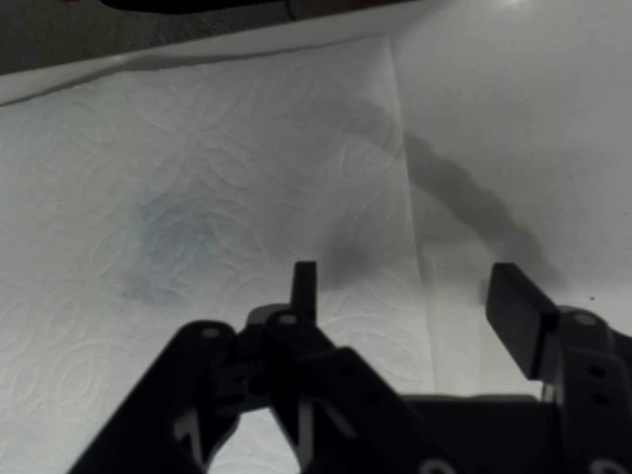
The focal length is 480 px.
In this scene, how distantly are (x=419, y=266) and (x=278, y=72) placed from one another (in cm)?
9.2

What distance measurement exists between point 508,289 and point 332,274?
0.06 m

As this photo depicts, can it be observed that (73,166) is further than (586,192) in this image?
Yes

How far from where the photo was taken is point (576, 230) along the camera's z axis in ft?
0.55

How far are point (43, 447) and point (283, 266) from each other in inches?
5.27

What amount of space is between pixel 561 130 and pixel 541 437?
0.12 meters

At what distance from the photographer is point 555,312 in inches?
5.06

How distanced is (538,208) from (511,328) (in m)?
0.05

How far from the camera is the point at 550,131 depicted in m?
0.17

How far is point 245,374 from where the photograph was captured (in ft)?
0.37

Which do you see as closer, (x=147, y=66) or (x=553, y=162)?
(x=553, y=162)

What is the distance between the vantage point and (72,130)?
0.20 m

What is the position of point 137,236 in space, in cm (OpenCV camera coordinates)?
(-7.4, 0.0, 20.0)

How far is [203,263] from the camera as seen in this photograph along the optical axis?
0.637 ft

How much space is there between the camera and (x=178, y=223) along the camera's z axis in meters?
0.20

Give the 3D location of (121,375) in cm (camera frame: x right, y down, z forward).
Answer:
(-8.1, 5.8, 20.2)

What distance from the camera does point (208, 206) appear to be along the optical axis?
7.63 inches

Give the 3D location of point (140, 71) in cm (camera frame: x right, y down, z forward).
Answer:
(-7.2, -6.8, 19.9)

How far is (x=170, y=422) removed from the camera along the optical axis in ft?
0.28

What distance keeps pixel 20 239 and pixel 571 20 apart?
0.23 metres

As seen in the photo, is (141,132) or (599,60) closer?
(599,60)
